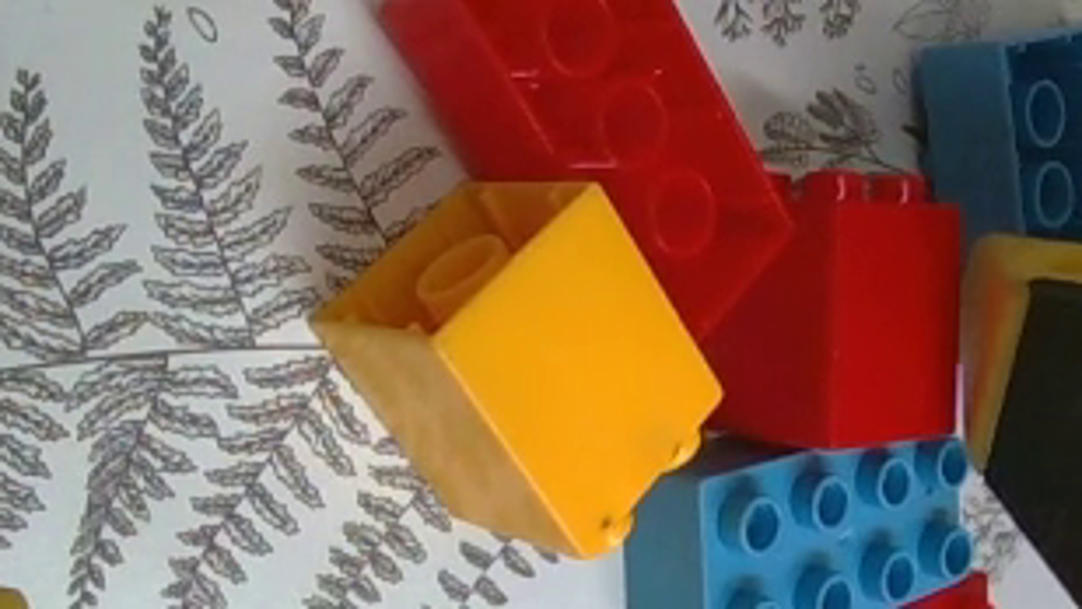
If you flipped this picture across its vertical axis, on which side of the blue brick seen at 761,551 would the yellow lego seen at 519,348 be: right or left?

Right.

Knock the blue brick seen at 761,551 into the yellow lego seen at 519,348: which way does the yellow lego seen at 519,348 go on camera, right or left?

Left.

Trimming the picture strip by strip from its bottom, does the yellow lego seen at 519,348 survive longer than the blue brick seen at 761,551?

Yes.

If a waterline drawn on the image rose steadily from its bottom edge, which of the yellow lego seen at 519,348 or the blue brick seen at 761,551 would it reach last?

The yellow lego.

